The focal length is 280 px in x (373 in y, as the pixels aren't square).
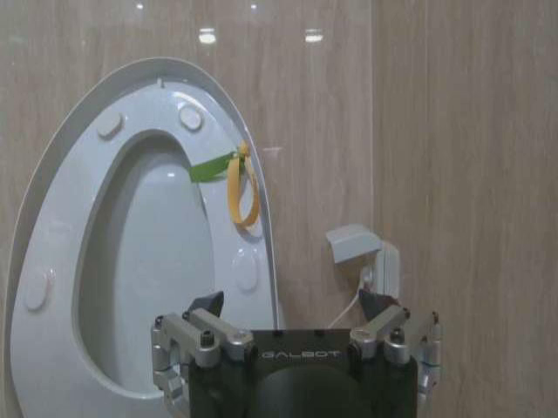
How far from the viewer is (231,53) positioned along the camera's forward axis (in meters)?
0.694

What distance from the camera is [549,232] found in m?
0.294

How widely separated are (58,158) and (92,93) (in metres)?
0.098

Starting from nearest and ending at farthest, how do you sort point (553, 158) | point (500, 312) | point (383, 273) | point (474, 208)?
point (553, 158)
point (500, 312)
point (474, 208)
point (383, 273)

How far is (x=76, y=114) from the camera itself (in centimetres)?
46.0

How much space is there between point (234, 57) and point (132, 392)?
1.892 ft

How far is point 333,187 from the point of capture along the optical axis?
69.1 centimetres

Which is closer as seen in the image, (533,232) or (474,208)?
(533,232)

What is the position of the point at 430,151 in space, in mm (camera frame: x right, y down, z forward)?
(275, -85, 510)

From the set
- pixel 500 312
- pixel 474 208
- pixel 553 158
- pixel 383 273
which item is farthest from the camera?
pixel 383 273

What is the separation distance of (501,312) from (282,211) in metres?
0.448

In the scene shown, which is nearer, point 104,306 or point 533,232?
point 533,232

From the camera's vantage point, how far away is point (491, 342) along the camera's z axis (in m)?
0.373

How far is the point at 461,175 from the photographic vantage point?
0.427 meters

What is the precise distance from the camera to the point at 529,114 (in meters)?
0.316

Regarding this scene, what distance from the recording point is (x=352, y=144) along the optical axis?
693 mm

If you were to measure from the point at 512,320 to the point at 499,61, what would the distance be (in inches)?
9.79

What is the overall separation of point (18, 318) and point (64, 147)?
204mm

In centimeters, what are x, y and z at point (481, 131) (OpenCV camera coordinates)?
(28.2, -8.6, 38.6)

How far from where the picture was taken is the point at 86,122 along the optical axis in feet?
1.538

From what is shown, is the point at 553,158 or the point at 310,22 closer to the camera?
the point at 553,158

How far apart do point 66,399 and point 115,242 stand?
0.176 meters

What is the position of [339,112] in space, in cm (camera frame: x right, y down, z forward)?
(14.7, -18.9, 69.5)
